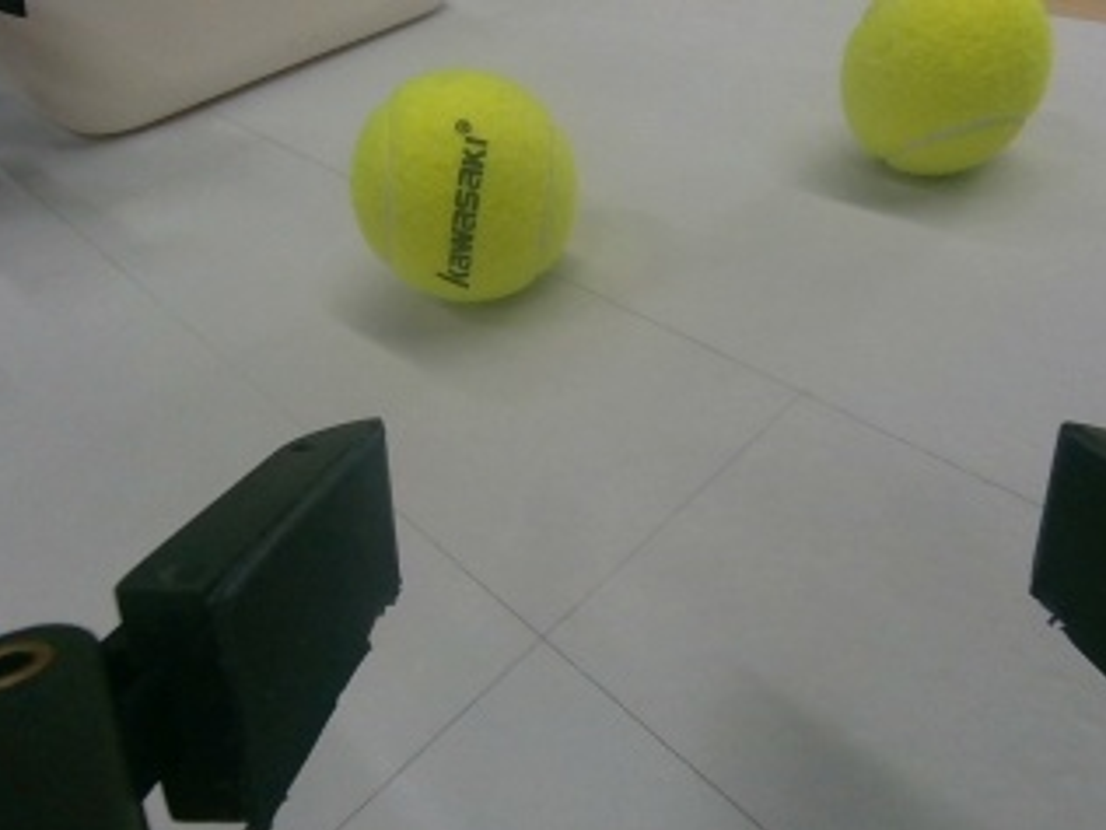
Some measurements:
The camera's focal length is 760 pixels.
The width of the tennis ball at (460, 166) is 6 cm.
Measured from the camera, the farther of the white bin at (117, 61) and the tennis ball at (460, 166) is the white bin.
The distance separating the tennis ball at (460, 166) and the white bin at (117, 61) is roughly 25 cm.
